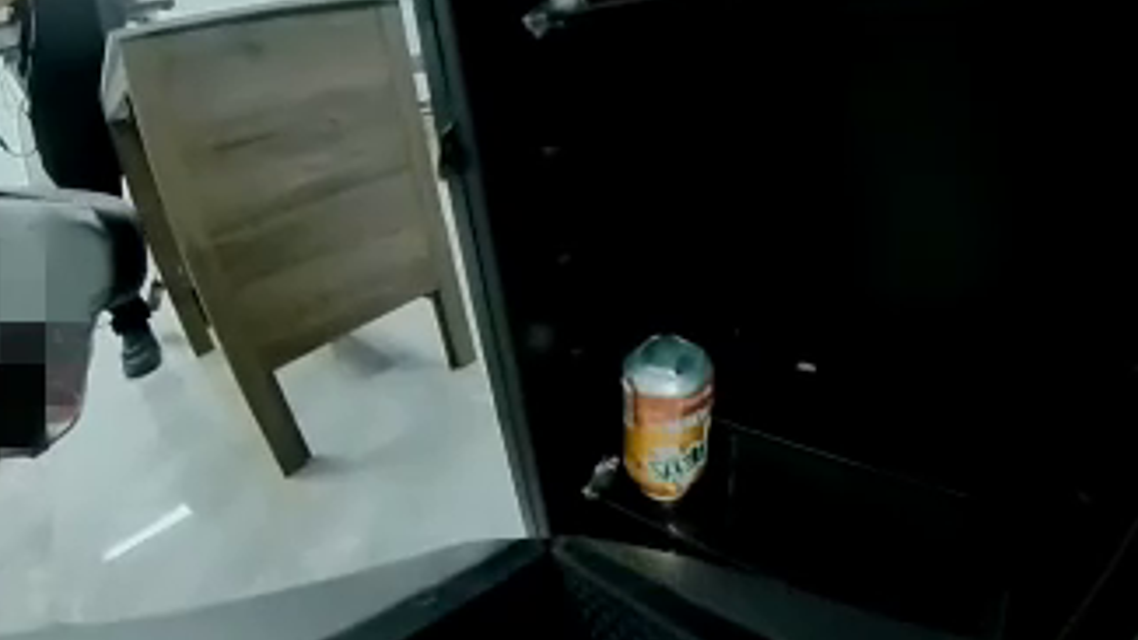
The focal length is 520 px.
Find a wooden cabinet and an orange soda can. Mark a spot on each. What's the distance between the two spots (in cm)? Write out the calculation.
Wooden cabinet: at (281, 176), depth ≈ 81.5 cm
Orange soda can: at (670, 417), depth ≈ 36.9 cm
Gap across the image ≈ 61.0 cm
Depth gap = 81.5 − 36.9 = 44.6 cm
Straight-line distance = √(gap across the image² + depth gap²) = √(61.0² + 44.6²) = 75.6 cm
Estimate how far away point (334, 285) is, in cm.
92.8
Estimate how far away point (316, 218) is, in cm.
88.0
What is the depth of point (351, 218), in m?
0.931
